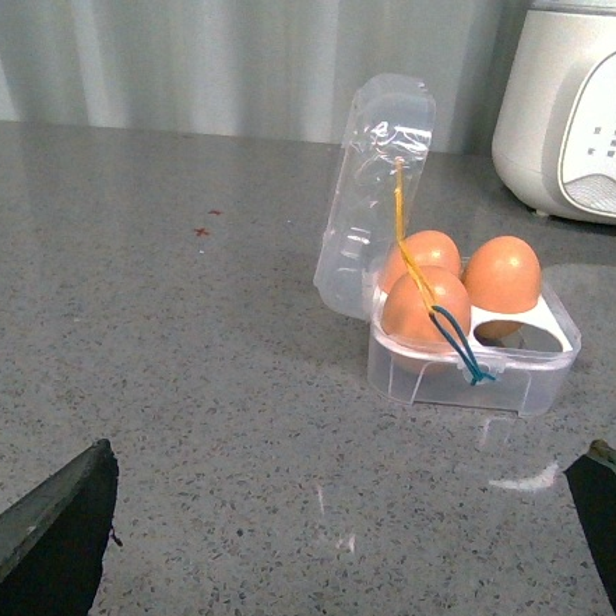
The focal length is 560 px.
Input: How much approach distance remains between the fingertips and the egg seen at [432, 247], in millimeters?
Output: 194 mm.
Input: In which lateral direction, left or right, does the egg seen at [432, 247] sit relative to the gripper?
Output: Right.
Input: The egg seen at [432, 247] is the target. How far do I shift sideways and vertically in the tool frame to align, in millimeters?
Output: Right by 62 mm / down by 31 mm.
